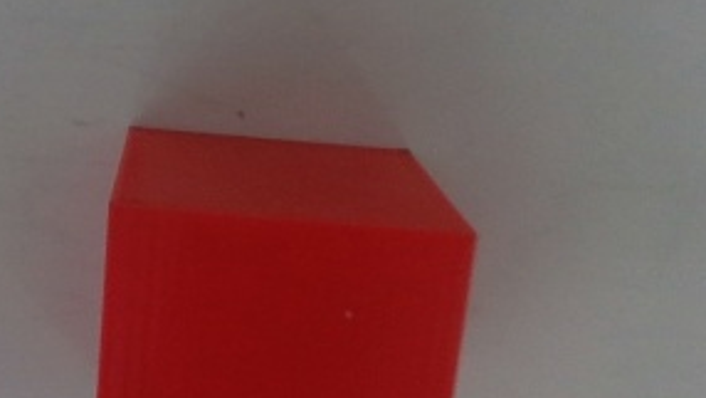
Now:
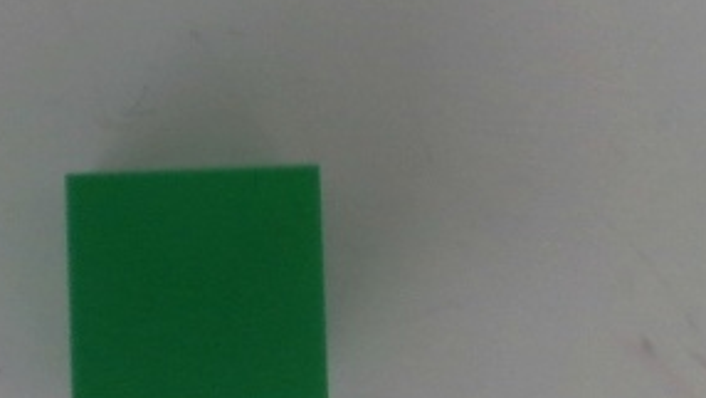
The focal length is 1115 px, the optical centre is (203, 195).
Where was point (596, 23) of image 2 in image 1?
out of view
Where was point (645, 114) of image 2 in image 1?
out of view
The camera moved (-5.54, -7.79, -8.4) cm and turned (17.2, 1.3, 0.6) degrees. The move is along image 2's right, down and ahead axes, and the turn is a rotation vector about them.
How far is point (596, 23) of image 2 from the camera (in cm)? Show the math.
In image 1: out of view, so can't triangulate
Estimated depth ≈ 28.2 cm
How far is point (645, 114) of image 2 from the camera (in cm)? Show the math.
In image 1: out of view, so can't triangulate
Estimated depth ≈ 28.1 cm
